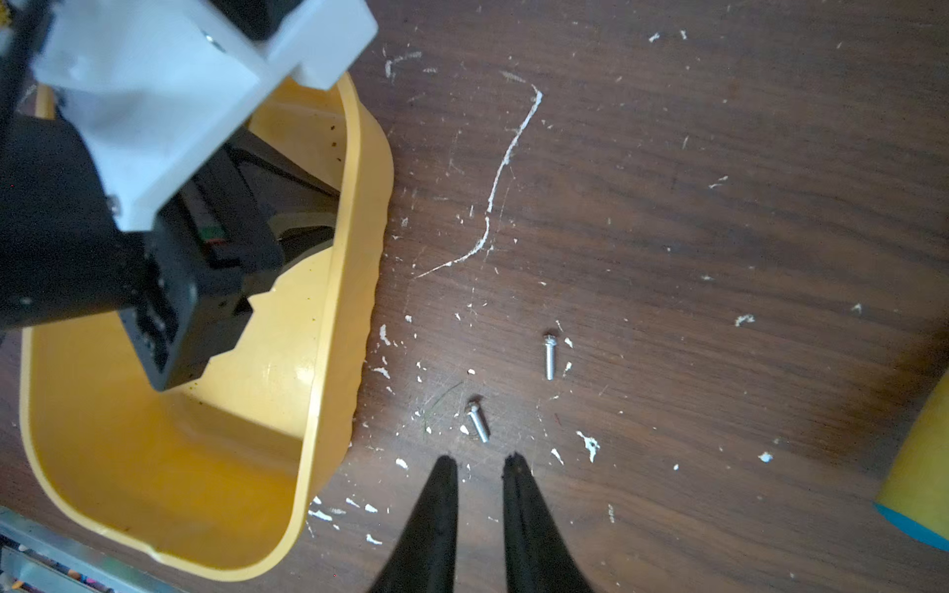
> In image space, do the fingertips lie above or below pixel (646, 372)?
Below
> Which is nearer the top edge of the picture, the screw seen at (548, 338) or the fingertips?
The screw seen at (548, 338)
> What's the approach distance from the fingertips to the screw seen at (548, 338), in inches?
Approx. 3.9 in
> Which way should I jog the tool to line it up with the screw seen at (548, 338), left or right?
Right
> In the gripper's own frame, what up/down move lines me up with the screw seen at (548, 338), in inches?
Down 0.8 in
